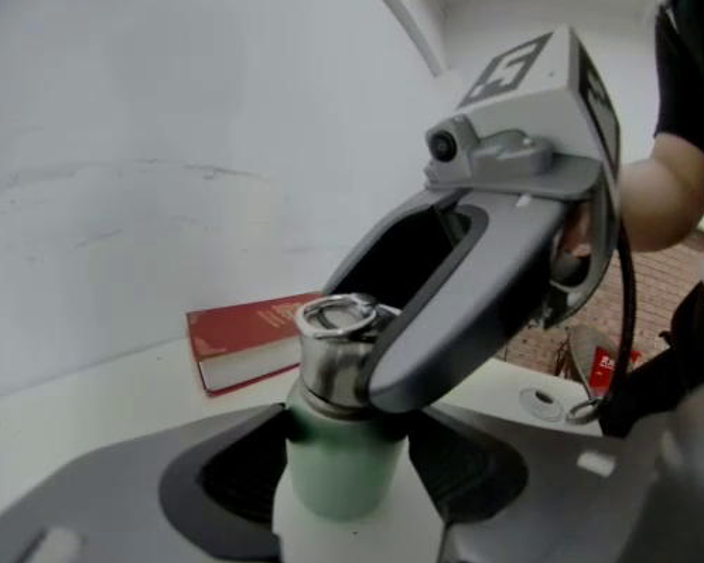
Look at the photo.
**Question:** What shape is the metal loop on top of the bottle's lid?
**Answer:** A round ring

**Question:** The spot at pixel (224, 186) to the spot at pixel (215, 253), how far? (Unit: cm)
**Answer:** ~12 centimetres

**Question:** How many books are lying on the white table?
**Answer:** There is one book on the table.

**Question:** For the log: distance between the spot at pixel (502, 204) and the bottle @ (335, 446)? (Unit: cm)
**Answer:** ~13 centimetres

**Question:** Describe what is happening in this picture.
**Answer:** A gripper in the foreground holds a pale green bottle while a second grey gripper, held by a person, grasps its metal lid above a white table with a red book on it.

**Question:** What distance is the bottle @ (335, 446) from the camera at? (Unit: cm)
**Answer:** ~9 centimetres

